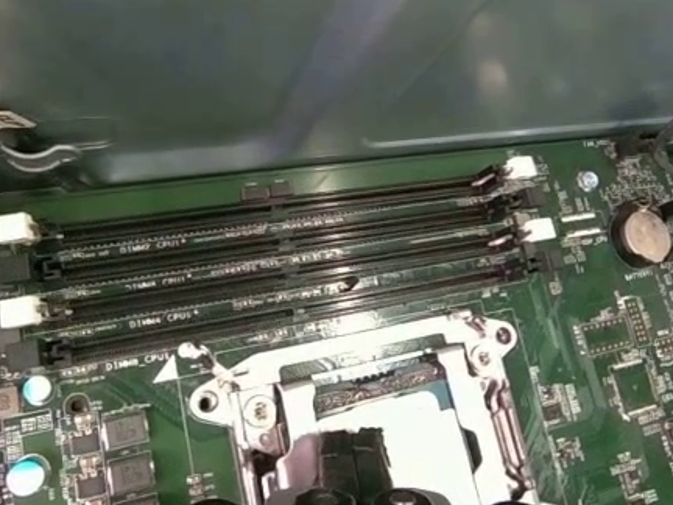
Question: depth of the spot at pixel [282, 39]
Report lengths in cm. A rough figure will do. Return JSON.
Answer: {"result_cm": 13}

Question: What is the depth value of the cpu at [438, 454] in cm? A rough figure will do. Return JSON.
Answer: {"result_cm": 18}

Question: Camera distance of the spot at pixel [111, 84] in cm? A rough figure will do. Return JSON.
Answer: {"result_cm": 13}

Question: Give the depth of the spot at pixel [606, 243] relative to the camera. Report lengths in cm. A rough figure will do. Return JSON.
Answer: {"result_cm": 22}

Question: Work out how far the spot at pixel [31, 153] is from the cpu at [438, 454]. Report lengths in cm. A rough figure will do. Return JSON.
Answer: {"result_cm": 13}

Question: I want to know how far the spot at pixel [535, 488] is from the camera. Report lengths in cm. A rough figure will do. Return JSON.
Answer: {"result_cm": 19}

